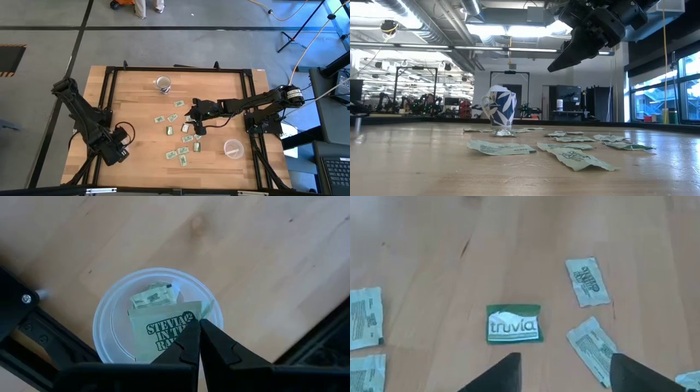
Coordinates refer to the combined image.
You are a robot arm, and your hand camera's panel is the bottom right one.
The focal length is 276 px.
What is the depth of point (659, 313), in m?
0.279
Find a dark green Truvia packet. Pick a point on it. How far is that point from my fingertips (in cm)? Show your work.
Where the fingertips would meet: at (564, 371), depth ≈ 10.9 cm
Dark green Truvia packet: at (514, 325), depth ≈ 25.6 cm
Forward = object depth − fingertip depth = 25.6 − 10.9 = 14.7 cm
Right of the fingertips ≈ -3.2 cm
Down from the fingertips ≈ -1.8 cm
Straight-line distance = √(forward² + right² + down²) = √(14.7² + (-3.2)² + (-1.8)²) = 15.2 cm
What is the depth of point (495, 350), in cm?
24.7
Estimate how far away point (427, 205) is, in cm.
33.2
